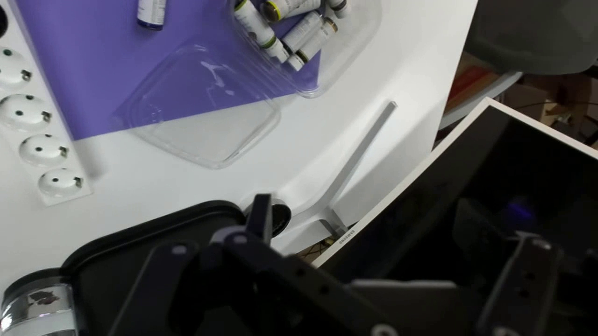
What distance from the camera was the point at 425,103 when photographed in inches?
28.28

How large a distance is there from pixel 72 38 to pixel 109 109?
3.21 inches

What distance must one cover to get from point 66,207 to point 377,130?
51.3 cm

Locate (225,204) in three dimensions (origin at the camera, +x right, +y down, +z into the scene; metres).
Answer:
(-0.123, 0.057, 0.567)

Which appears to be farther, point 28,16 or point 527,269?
point 28,16

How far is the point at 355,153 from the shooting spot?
680mm

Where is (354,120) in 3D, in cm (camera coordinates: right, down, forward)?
(10.0, -9.1, 62.7)

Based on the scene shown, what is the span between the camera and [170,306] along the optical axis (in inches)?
3.33

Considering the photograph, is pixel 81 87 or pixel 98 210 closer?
pixel 81 87

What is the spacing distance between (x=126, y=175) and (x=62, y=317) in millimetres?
206

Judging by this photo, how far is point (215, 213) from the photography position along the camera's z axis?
55.7 centimetres

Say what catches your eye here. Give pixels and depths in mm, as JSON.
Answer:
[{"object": "box", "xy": [357, 42], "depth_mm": 523}, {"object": "lid", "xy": [205, 109], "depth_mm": 451}]

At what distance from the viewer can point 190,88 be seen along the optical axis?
422 millimetres

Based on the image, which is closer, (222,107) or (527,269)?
(527,269)

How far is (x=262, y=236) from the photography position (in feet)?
0.42

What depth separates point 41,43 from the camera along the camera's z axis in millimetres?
318

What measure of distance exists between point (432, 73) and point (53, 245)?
0.69 m

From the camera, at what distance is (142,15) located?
332 millimetres
